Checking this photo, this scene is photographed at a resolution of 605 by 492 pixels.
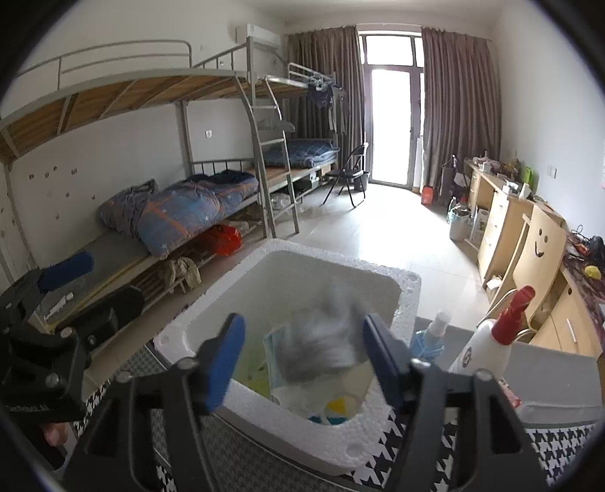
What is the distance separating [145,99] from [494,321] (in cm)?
223.8

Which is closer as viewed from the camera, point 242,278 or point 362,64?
point 242,278

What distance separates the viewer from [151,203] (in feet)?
3.55

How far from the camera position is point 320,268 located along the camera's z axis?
0.769ft

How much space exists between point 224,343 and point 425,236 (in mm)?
2383

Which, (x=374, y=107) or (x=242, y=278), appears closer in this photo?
(x=242, y=278)

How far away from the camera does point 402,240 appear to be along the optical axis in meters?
2.04

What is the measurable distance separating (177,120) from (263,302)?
8.233 ft

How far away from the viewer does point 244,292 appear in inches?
8.91

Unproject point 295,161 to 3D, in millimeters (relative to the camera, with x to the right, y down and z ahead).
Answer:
(-91, -1229, 2758)

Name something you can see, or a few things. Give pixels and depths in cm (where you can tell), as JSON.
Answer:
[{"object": "red trigger", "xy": [509, 320]}, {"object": "white foam box", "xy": [212, 314], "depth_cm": 19.1}, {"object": "grey cloth", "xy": [325, 341]}, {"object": "small blue bottle", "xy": [431, 337], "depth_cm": 21.1}]

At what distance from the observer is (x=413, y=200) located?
293.2 cm

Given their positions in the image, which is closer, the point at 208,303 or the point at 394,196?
the point at 208,303

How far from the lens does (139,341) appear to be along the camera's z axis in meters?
1.15

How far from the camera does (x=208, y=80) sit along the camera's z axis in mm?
1218

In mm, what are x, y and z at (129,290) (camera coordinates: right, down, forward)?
(-89, 16, 94)

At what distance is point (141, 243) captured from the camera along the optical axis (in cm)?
121.1

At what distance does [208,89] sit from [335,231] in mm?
1844
